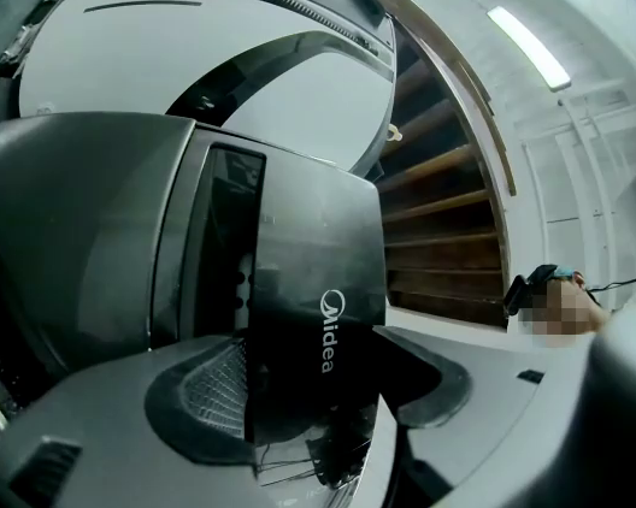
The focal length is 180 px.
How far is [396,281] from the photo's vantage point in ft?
6.230

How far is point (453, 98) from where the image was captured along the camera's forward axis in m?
0.647

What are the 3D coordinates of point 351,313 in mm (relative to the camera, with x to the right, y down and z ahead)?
(18, 32, 96)

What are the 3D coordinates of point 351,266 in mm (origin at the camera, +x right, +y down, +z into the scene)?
(18, 7, 100)

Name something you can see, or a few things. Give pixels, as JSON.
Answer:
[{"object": "white appliance", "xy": [230, 34]}, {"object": "grey control panel", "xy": [86, 238]}]

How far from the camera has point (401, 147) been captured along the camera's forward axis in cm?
116.2

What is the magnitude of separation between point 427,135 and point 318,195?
4.487ft

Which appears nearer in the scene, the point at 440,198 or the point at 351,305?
the point at 351,305

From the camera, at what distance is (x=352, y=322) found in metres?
0.095

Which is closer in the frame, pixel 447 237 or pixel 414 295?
pixel 447 237

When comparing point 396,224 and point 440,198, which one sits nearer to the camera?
point 440,198

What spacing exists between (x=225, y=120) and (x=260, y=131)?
0.200 feet

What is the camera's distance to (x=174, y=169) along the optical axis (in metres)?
0.068

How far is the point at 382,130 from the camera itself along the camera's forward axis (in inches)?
13.41

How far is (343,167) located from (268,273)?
1.180 feet

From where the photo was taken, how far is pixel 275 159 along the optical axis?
9.2 centimetres

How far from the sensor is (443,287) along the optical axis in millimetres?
1407
